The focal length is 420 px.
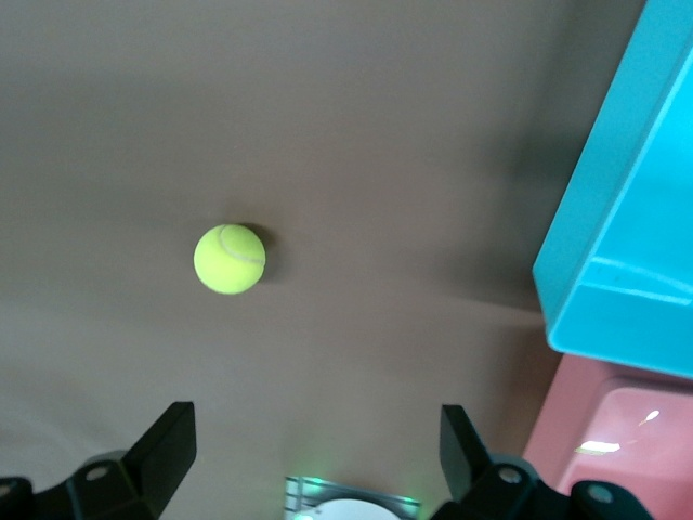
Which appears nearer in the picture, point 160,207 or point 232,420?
point 160,207

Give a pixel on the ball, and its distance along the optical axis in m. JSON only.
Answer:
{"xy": [230, 260], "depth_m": 0.372}

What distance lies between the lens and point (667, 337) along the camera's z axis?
1.188ft

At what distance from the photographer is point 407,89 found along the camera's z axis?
34.3 cm

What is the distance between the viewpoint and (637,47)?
29.6 cm

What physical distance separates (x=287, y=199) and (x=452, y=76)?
0.18 meters

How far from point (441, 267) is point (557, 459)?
204mm

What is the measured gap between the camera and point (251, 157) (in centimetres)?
38.6

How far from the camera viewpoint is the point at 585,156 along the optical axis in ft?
1.11

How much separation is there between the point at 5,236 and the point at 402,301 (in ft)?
1.46

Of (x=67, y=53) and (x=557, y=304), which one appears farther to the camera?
(x=67, y=53)

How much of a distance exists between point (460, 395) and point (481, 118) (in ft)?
1.00

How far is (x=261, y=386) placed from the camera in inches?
20.26

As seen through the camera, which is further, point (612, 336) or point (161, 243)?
point (161, 243)

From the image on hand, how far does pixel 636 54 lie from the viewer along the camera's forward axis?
0.968ft

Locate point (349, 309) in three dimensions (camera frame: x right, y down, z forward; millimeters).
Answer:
(0, 51, 447)

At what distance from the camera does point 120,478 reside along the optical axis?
106mm

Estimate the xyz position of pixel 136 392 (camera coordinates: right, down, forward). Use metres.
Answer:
(-0.280, 0.173, 0.549)
